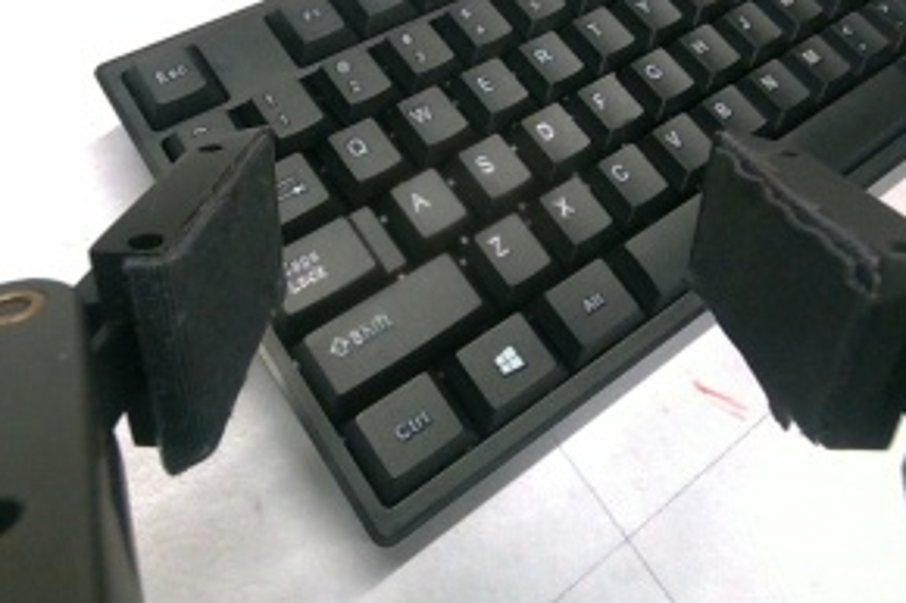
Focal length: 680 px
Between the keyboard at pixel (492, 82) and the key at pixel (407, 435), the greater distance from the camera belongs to the keyboard.
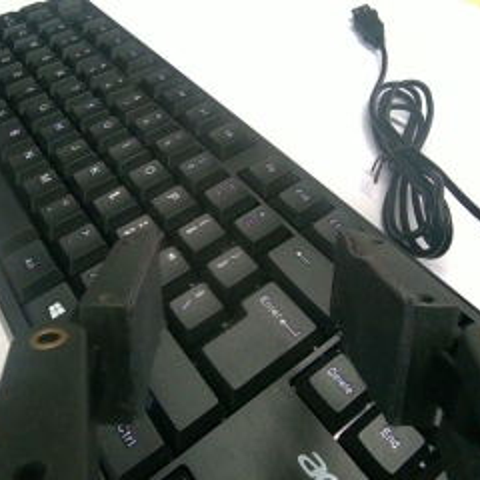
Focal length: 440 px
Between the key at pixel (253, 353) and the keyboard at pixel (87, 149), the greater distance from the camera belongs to the keyboard.
